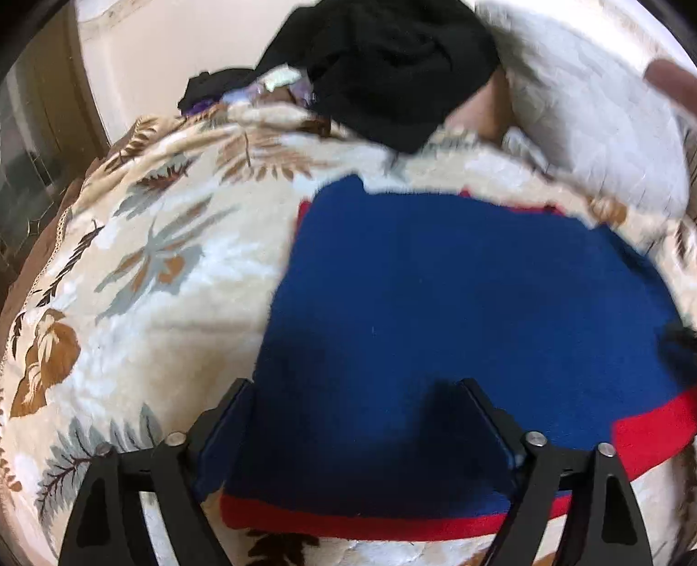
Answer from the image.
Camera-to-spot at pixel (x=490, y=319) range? about 147 mm
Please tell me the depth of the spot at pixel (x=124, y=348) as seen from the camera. about 143 mm
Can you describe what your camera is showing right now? A blue cloth with red edges lies on a cream cover printed with brown and grey leaves, with dark gripper fingers in front and a dark bundle of fabric and a pale cushion behind.
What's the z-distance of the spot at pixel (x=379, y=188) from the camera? about 273 mm
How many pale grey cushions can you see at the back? I can see one pale grey cushion.
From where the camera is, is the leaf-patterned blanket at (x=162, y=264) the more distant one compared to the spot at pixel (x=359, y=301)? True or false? true
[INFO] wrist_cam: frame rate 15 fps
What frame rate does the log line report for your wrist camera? The log line reports 15 fps.
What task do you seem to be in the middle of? I seem to be folding or handling a piece of cloth on a bed.
